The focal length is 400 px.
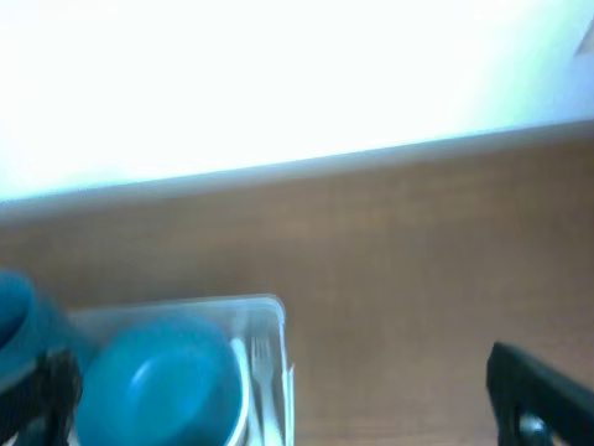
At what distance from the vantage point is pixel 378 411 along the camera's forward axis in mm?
447

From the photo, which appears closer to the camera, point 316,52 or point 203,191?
point 316,52

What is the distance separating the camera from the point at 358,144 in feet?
2.185

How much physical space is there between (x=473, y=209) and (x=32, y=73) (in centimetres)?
62.5

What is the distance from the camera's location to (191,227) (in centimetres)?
61.5

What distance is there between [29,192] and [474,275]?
2.319 feet

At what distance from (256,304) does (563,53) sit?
54.0 cm

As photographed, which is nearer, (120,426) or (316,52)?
(120,426)

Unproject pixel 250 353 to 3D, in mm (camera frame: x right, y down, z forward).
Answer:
(-52, 146, 447)

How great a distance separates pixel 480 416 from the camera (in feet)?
1.433

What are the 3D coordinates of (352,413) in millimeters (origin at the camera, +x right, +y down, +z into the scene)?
(60, 210, 449)

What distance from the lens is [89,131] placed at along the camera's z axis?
576 mm

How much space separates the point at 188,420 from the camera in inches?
16.81

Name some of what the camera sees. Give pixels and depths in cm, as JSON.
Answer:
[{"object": "tub", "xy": [265, 309], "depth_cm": 42.3}]

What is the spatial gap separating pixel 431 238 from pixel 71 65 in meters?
0.529

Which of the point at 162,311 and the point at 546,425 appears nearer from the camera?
the point at 546,425

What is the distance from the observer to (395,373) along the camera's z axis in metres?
0.469

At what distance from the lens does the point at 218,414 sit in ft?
1.346
